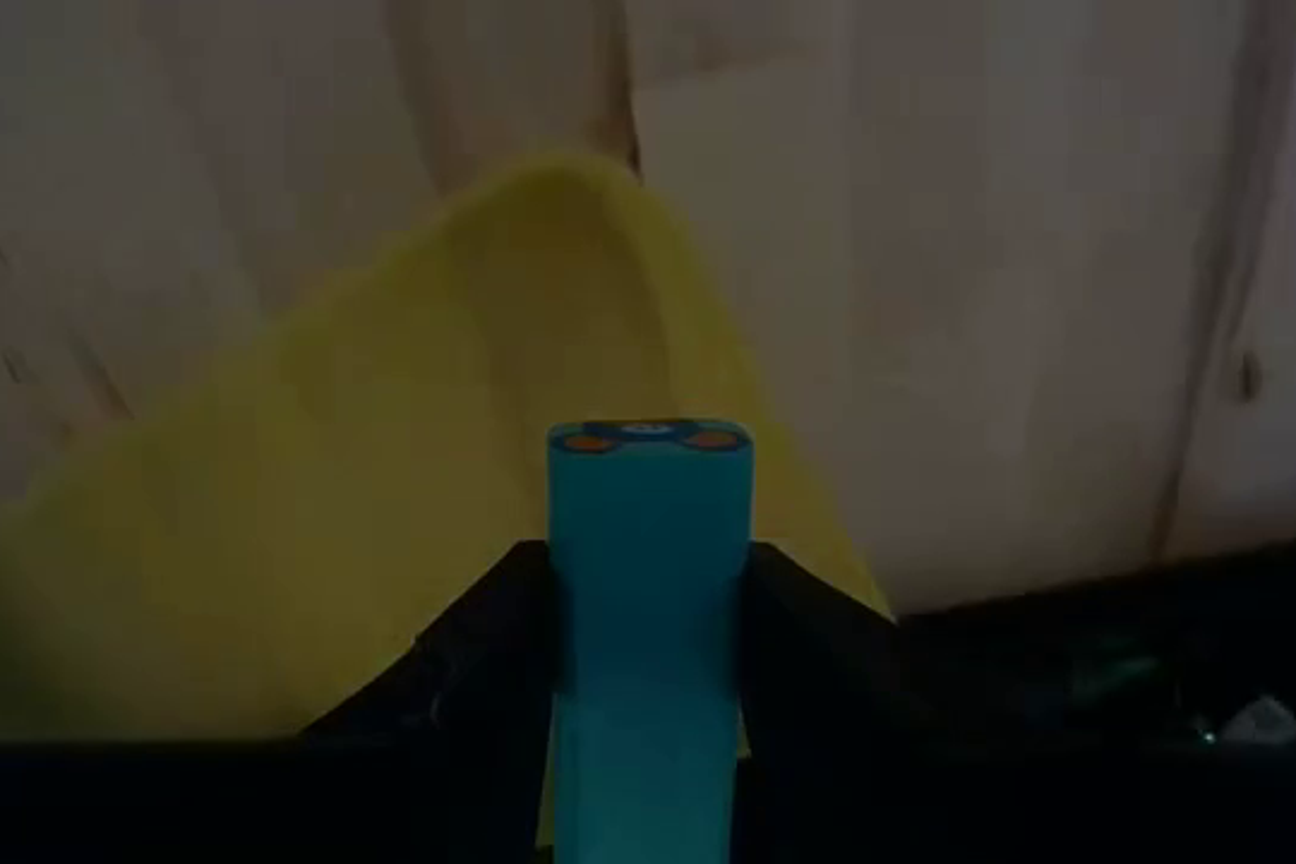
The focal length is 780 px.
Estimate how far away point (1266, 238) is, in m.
0.181
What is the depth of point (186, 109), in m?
0.157
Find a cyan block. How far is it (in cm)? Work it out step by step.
Pixel: (649, 577)
Endpoints: (565, 642), (735, 642)
Span in the image = 735 - 565 = 170 px
Real span ~ 2.0 cm
Depth = focal length * real span / span in the image = 780 * 2.0 / 170 = 9.2 cm
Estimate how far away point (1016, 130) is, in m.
0.167
